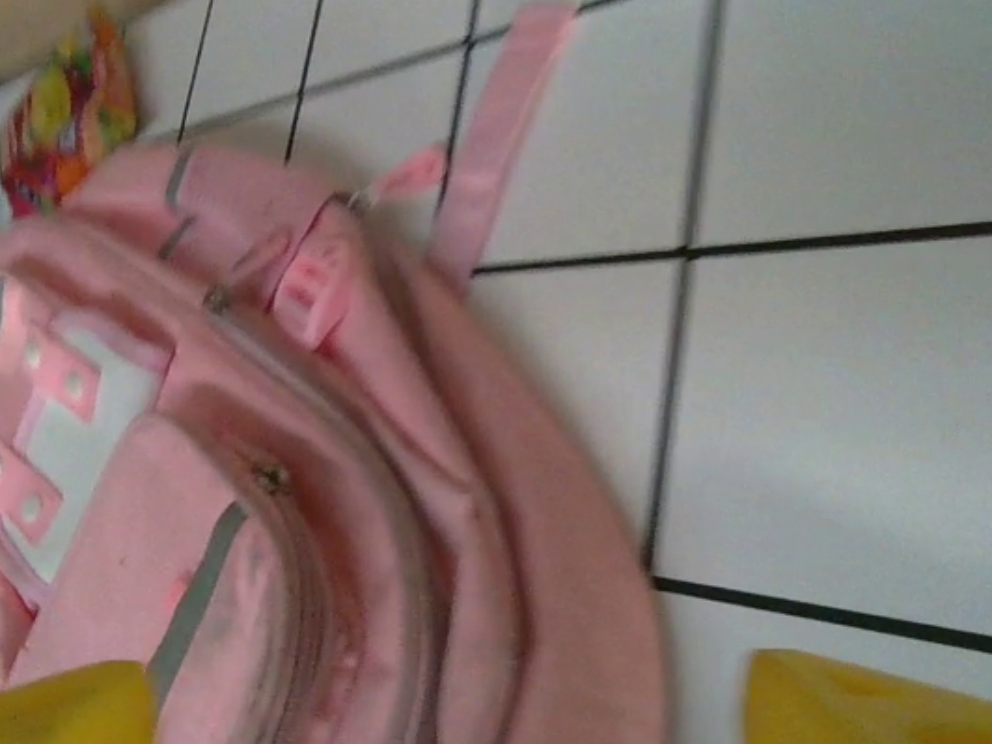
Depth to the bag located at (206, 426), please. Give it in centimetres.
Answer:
25.2 centimetres
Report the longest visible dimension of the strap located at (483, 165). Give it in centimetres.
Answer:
11.0 centimetres
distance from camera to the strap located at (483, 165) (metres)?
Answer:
0.280 metres
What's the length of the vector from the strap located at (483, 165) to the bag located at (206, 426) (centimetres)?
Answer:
14.2 centimetres
